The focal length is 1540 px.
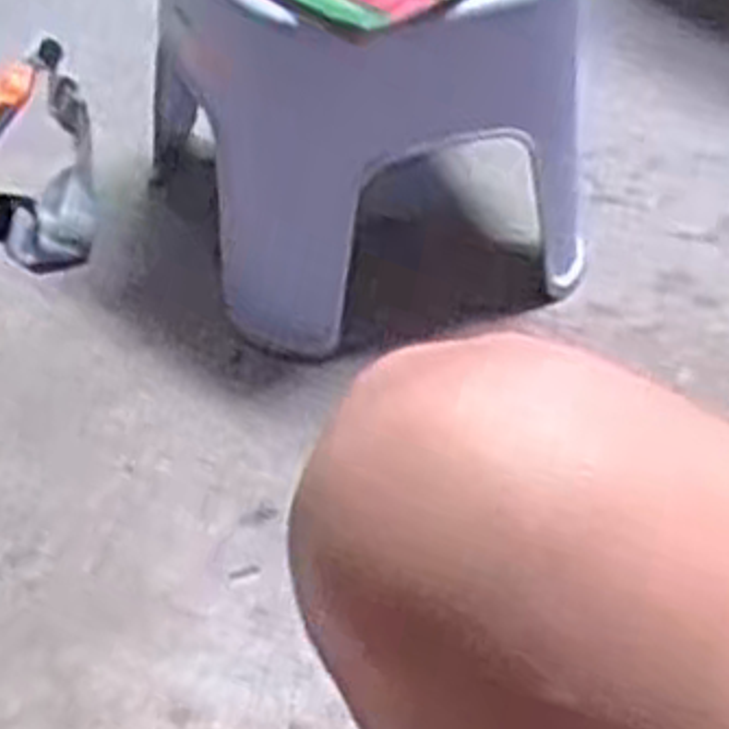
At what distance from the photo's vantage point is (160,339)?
3.354ft

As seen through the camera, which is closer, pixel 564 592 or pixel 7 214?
pixel 564 592

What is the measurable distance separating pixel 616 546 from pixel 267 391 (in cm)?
66.9

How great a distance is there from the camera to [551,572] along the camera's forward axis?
1.020 feet

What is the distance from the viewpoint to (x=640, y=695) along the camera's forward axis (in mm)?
308

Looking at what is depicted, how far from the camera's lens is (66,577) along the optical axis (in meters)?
0.864

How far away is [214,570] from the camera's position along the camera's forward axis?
2.830 ft

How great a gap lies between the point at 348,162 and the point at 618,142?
0.996ft

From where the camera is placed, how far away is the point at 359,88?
890mm

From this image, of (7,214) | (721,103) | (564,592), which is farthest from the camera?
(721,103)

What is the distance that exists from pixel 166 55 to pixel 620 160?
1.148 feet

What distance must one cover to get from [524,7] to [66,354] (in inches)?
14.62

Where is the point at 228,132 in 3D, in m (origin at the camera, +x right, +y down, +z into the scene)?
(-0.083, -0.142, 0.950)

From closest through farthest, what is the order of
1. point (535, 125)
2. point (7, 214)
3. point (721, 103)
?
point (535, 125) < point (7, 214) < point (721, 103)

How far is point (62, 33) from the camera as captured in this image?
1388 mm

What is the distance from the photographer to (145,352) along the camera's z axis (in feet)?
3.313

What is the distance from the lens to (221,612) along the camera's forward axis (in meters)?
0.840

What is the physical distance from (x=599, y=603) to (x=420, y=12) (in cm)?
61.3

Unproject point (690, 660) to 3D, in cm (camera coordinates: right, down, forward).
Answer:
(6.6, 6.0, 30.6)

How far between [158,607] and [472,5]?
383 millimetres

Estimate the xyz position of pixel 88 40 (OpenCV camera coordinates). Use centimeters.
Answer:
(-24.0, -28.3, 136.1)

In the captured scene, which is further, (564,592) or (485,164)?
(485,164)
